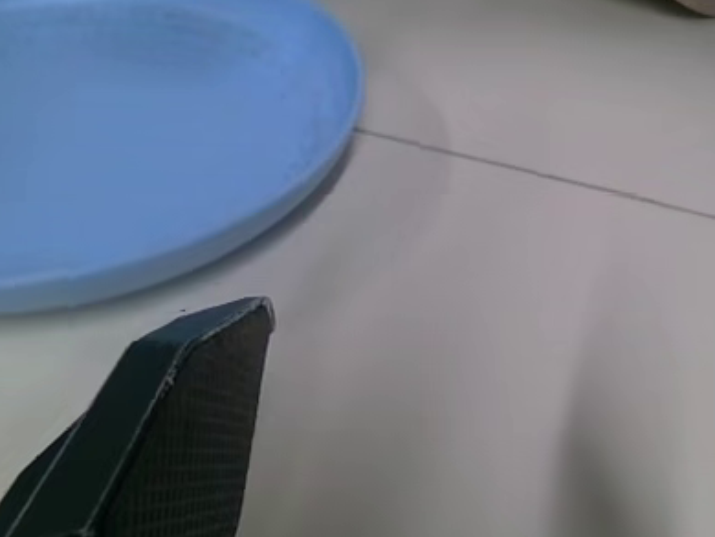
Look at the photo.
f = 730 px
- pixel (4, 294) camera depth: 16.4 cm.
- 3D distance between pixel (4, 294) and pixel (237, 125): 10.9 cm.
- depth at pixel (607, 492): 15.5 cm.
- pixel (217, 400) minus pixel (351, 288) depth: -11.7 cm.
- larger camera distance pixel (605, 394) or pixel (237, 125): Pixel (237, 125).
